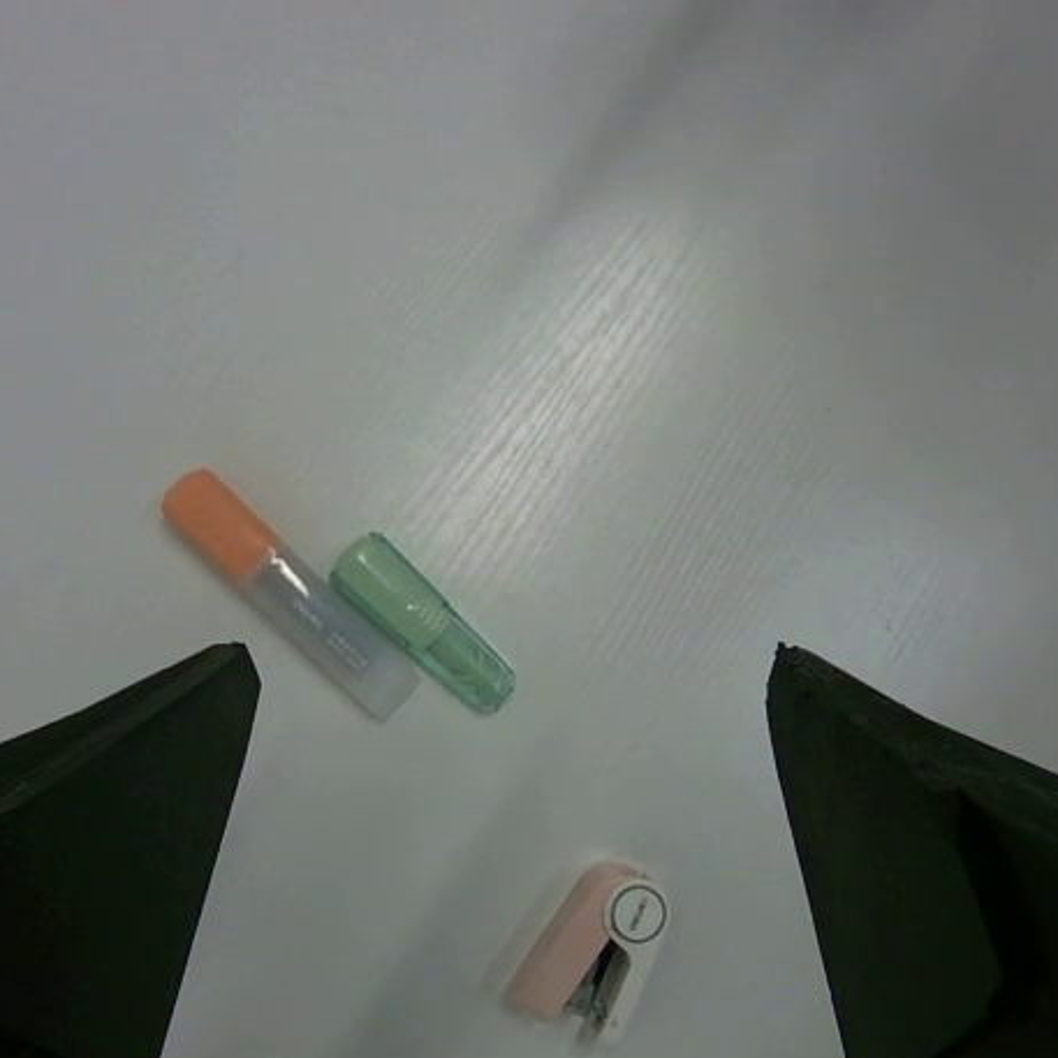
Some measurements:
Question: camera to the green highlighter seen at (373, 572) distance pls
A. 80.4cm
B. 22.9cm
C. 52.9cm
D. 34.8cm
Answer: D

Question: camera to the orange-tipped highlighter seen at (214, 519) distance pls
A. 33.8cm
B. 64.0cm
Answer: A

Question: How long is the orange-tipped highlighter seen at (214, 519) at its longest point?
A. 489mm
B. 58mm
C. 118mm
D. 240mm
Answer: C

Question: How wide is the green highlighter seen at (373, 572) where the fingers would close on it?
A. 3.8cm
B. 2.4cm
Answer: B

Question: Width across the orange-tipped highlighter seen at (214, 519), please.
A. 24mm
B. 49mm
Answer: A

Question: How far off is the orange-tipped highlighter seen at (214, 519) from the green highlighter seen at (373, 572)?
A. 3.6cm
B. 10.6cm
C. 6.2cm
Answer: C

